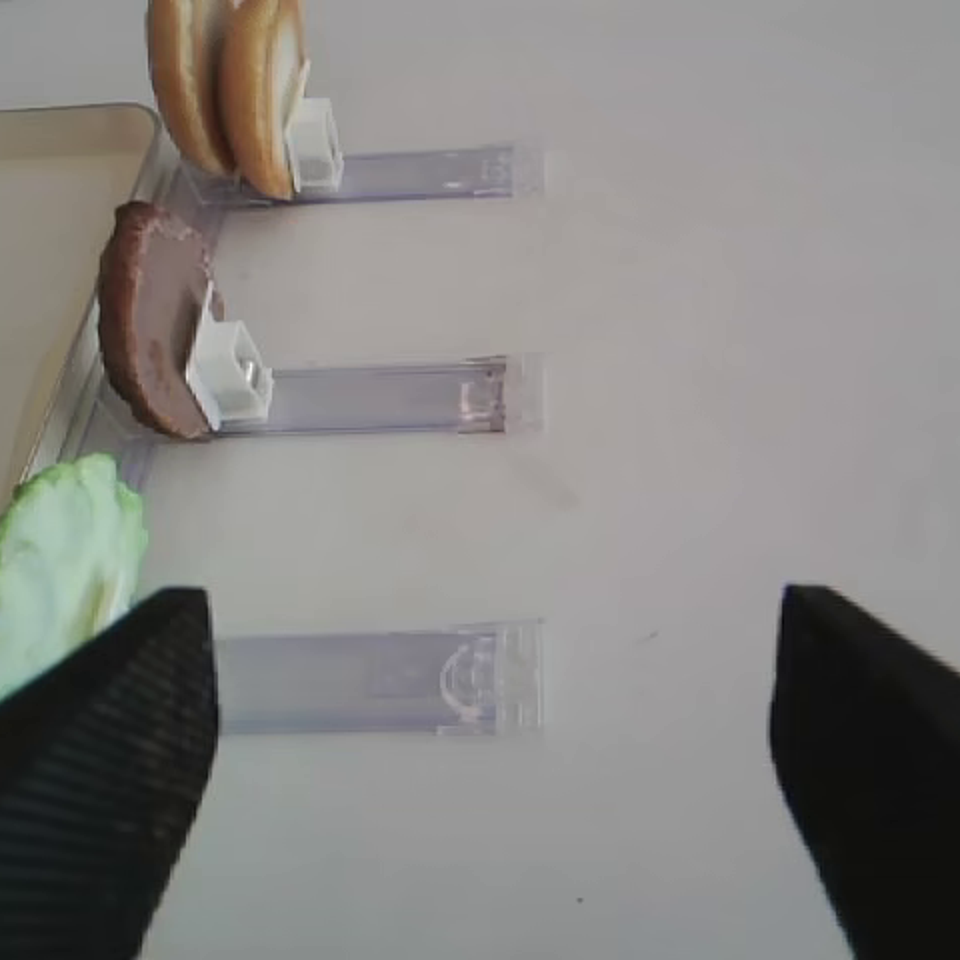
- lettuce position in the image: (53, 571)
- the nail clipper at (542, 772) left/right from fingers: No nail clipper visible.
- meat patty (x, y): (153, 347)
